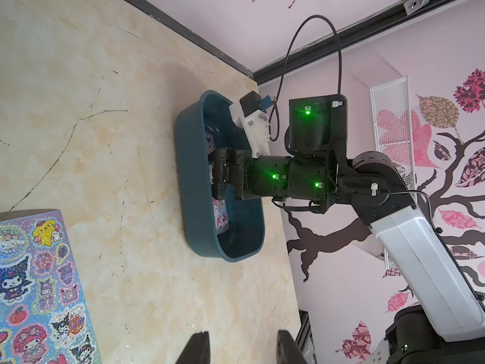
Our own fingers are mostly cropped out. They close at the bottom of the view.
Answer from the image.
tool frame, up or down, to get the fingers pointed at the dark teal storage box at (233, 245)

down

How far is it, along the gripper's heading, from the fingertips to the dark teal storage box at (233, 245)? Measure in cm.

30.8

